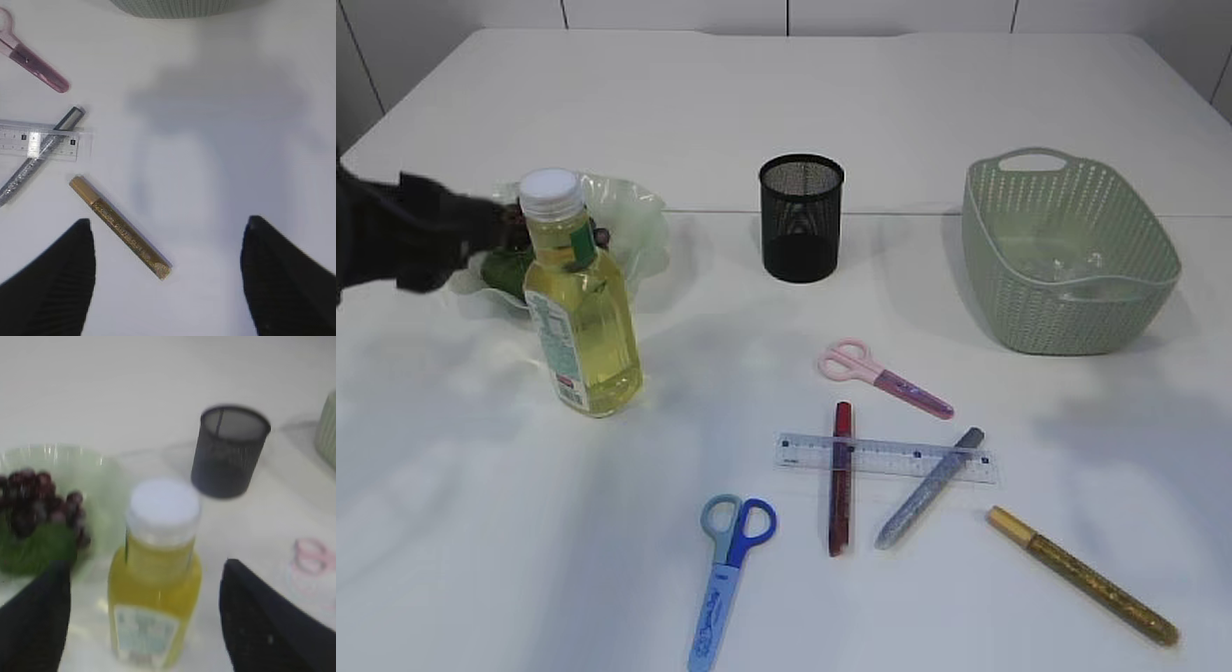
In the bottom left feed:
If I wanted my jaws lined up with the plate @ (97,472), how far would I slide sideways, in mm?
left: 56 millimetres
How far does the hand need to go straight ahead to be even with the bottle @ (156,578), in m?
0.066 metres
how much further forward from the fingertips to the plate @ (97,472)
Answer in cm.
31.2 centimetres
